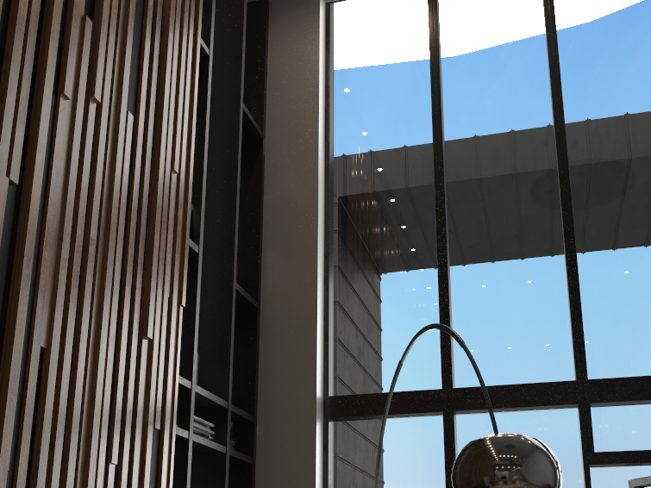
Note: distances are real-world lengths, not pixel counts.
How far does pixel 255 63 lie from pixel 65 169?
339cm

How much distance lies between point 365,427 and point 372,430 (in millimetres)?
60

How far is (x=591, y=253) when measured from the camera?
16.8 ft

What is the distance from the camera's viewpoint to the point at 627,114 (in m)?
5.47

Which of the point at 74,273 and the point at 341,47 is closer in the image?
the point at 74,273

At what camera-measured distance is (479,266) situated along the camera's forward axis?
5307 millimetres

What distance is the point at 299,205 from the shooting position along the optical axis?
560cm

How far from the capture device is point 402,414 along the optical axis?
16.1 feet

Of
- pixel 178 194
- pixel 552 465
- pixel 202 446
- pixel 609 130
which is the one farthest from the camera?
pixel 609 130

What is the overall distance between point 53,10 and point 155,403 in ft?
5.39

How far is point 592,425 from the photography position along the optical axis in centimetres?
465

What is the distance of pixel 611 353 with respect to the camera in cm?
481

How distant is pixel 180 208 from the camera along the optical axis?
12.9ft

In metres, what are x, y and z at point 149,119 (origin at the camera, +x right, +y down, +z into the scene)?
(-0.83, -0.58, 3.75)

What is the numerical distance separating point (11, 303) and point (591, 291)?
3.73 m

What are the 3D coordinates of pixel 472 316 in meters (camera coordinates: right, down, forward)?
(1.01, 0.50, 5.17)

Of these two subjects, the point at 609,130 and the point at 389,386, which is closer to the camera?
the point at 389,386

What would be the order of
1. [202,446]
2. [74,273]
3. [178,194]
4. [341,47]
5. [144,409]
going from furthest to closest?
[341,47], [202,446], [178,194], [144,409], [74,273]

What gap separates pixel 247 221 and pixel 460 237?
155 centimetres

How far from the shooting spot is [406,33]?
20.6ft

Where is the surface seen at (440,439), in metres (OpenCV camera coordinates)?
(0.76, 1.29, 4.88)

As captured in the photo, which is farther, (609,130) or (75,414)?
(609,130)

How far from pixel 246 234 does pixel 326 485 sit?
1901 mm
